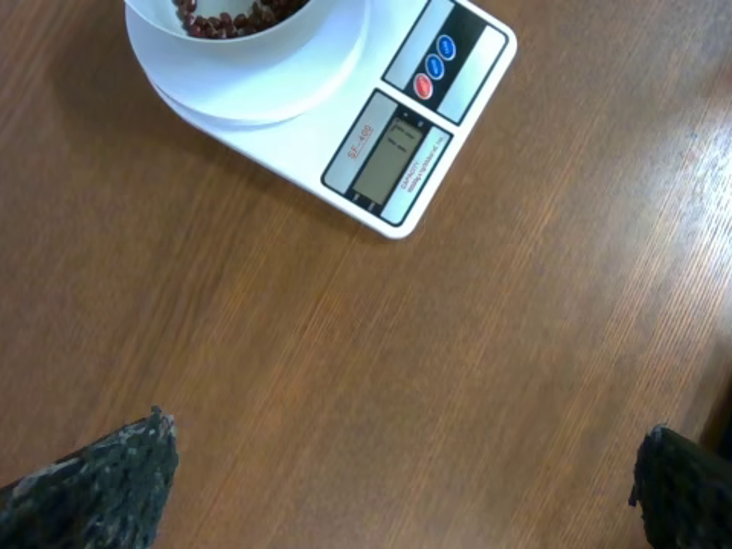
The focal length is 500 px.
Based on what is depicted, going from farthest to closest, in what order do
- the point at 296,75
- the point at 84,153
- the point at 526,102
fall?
the point at 84,153
the point at 526,102
the point at 296,75

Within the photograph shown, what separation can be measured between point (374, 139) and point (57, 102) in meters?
0.215

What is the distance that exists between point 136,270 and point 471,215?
8.45 inches

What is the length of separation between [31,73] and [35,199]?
3.37 inches

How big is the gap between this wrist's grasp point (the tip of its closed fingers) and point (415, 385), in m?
0.211

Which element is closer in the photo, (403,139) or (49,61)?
(403,139)

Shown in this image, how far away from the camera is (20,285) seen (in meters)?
0.334

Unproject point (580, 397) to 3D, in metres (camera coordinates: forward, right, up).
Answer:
(0.291, 0.131, -0.075)

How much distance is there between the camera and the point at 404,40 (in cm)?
30.2

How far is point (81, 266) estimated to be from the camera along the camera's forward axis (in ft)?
1.086

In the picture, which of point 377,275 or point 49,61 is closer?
point 377,275

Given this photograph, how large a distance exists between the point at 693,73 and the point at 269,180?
0.938 ft

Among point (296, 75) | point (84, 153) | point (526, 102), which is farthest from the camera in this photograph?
point (84, 153)

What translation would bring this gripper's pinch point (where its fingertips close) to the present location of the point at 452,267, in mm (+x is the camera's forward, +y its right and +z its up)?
(212, 46, 38)

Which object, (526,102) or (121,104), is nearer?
(526,102)

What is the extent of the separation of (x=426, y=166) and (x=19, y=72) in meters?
0.280

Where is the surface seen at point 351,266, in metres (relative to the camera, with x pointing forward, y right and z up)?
(0.313, -0.008, 0.005)

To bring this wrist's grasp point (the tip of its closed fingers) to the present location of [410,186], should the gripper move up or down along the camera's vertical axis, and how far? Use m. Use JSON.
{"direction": "up", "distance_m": 0.087}

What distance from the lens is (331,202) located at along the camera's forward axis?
0.298 meters

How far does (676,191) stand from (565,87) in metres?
0.098

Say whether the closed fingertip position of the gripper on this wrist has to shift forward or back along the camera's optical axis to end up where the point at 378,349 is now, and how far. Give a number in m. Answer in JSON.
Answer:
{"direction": "forward", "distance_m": 0.211}

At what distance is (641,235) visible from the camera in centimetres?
29.7

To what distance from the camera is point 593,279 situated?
0.974ft

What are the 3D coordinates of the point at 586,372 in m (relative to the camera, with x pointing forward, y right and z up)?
(0.292, 0.135, -0.060)

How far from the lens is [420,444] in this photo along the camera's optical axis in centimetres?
29.7

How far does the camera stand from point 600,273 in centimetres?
29.7

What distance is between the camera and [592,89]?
0.309 metres
